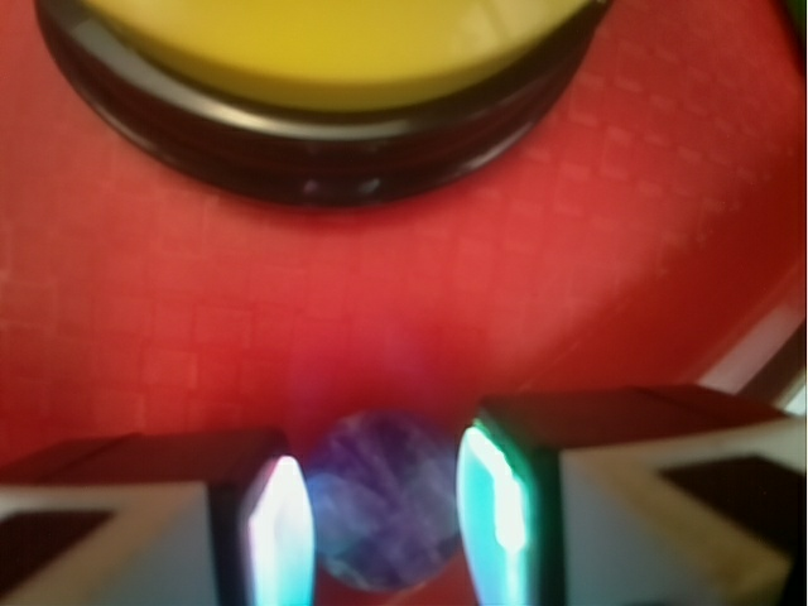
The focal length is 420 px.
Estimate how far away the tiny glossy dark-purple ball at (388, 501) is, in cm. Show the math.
Physical span ≈ 2.0 cm
Opposite edges: (311, 503), (456, 501)
Apparent span = √((456 - 311)² + (503 - 501)²) = 145 px
Distance from the camera = focal length × physical span / apparent span = 420 × 2.0 / 145 = 5.8 cm
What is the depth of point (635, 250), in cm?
7.7
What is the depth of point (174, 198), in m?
0.07
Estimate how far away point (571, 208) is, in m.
0.07
